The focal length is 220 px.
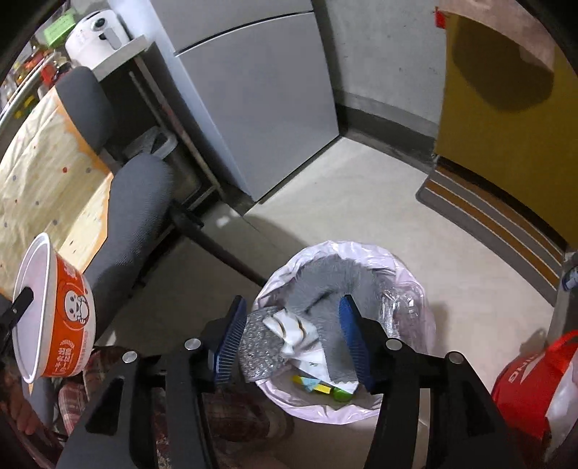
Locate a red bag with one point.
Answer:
(523, 378)

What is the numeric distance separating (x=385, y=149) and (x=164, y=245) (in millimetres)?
1042

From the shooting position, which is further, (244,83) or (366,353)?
(244,83)

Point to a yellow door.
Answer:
(506, 119)

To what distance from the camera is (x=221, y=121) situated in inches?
20.87

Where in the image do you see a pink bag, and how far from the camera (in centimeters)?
(415, 281), 28.1 centimeters

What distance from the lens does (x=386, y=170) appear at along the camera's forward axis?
77.7 cm

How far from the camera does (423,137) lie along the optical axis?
682mm

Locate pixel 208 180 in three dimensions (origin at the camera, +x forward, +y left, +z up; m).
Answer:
(0.813, 0.329, 0.260)

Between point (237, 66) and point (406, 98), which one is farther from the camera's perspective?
point (406, 98)

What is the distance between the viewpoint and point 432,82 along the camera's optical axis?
1.544 feet

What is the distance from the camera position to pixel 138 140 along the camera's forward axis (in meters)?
0.67

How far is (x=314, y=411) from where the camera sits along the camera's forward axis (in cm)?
23.2

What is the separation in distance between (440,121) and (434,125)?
100 mm

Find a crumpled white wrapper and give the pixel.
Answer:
(289, 328)

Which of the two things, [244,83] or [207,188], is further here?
[207,188]

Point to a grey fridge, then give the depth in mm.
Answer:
(260, 97), 560 mm

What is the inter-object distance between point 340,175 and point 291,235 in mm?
312

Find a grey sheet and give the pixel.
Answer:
(335,274)

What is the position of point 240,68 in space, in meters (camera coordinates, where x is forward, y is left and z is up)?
(0.453, 0.139, 0.488)

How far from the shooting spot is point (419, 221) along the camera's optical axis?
0.64 m

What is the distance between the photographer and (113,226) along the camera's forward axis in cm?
23.7

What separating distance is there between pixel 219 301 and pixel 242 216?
32.9cm
